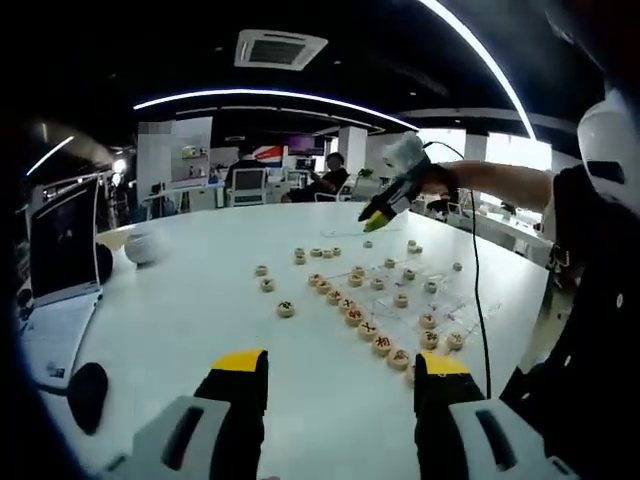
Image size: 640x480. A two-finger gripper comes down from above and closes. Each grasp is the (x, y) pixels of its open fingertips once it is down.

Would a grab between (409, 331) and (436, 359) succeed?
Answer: No

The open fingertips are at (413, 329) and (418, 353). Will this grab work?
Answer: No

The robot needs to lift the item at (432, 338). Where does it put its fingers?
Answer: [[413, 334], [444, 347]]

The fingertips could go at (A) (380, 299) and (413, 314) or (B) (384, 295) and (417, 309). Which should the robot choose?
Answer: B

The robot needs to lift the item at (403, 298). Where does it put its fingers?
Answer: [[398, 313], [400, 292]]

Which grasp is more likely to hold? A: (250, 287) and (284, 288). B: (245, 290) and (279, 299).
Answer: A

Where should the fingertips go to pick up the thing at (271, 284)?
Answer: [[254, 287], [280, 285]]

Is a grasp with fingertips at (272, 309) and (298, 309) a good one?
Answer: Yes

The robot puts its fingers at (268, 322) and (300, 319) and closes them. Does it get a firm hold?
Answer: No

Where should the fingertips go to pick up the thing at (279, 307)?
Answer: [[270, 311], [300, 310]]

